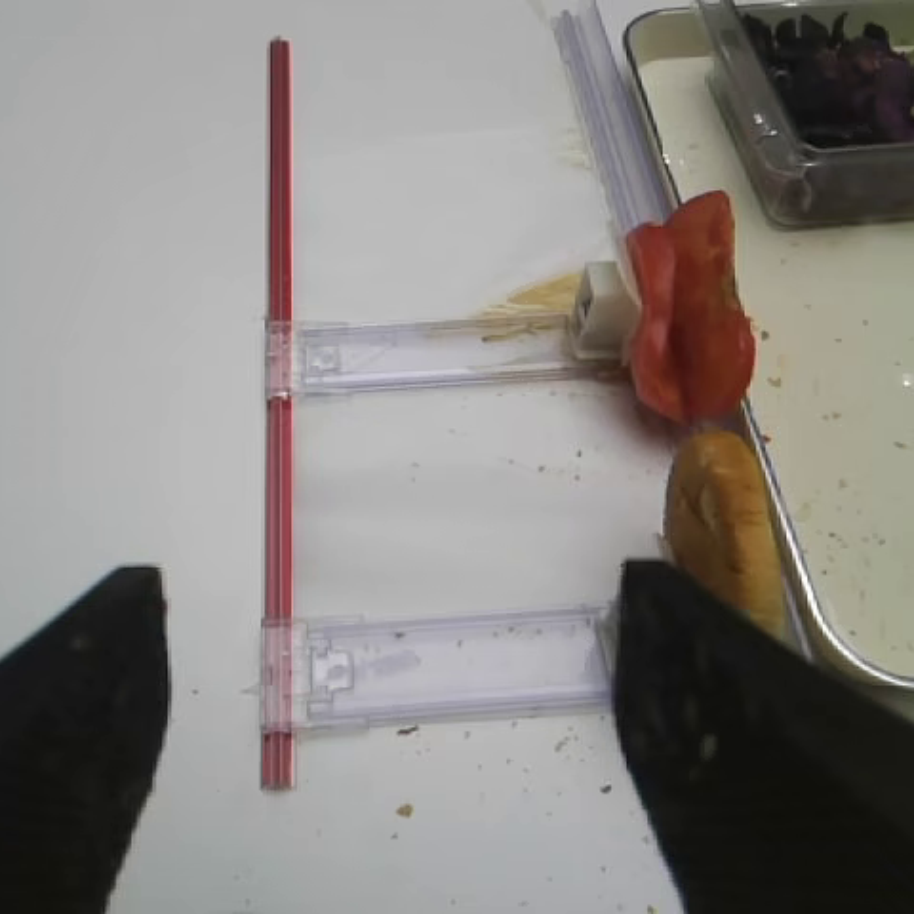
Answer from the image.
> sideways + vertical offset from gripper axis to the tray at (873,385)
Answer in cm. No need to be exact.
Right by 20 cm, down by 6 cm
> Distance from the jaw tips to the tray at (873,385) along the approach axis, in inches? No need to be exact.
10 in
